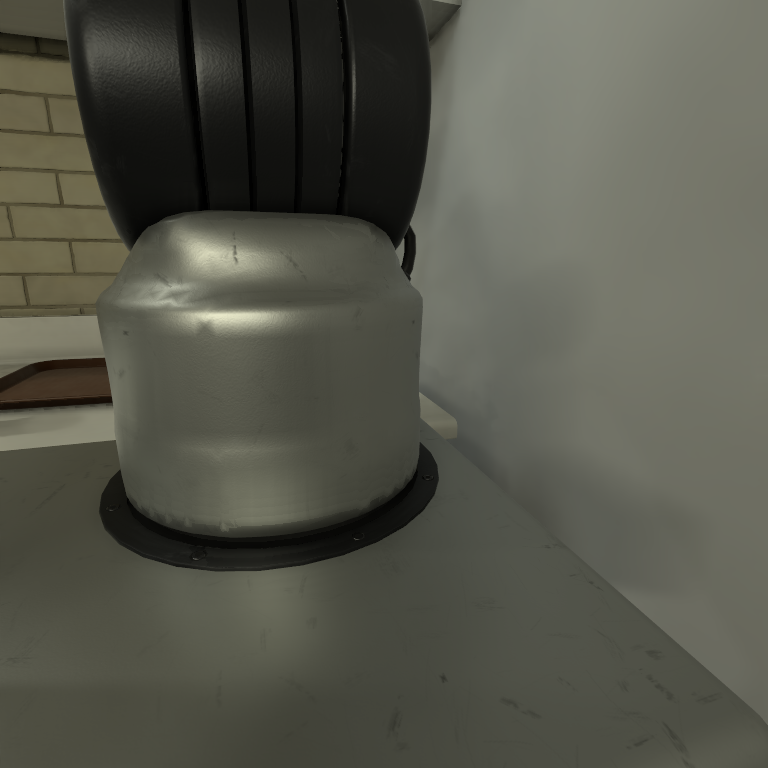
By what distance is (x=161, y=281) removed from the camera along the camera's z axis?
0.150m

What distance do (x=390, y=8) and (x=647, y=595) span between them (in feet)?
1.847

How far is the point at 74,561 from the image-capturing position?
157mm

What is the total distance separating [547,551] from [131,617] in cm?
13.8

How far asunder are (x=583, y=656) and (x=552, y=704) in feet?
0.062

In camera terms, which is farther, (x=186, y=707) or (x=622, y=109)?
(x=622, y=109)

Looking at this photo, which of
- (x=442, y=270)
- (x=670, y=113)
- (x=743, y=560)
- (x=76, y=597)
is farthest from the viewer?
(x=442, y=270)

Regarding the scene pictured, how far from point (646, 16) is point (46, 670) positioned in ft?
2.081

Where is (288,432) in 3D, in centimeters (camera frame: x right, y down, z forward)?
(-3.3, 1.7, 15.4)

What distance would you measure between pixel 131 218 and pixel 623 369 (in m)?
0.490

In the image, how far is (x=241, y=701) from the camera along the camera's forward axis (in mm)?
108

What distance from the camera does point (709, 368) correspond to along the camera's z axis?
0.403 meters

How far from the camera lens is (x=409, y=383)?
18.8 centimetres

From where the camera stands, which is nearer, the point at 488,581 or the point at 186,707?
the point at 186,707

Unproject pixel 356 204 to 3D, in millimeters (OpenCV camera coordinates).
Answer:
(-10, -65, 164)

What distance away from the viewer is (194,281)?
0.480 feet

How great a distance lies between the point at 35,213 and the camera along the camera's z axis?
3.146 feet

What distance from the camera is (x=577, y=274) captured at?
1.809 ft

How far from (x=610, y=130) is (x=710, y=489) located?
0.381 meters

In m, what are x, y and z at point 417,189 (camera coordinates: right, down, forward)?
(0.012, -0.072, 0.168)

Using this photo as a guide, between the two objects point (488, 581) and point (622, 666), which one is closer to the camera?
point (622, 666)

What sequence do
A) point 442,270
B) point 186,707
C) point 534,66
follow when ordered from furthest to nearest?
point 442,270
point 534,66
point 186,707

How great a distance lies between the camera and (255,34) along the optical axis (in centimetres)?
13.3
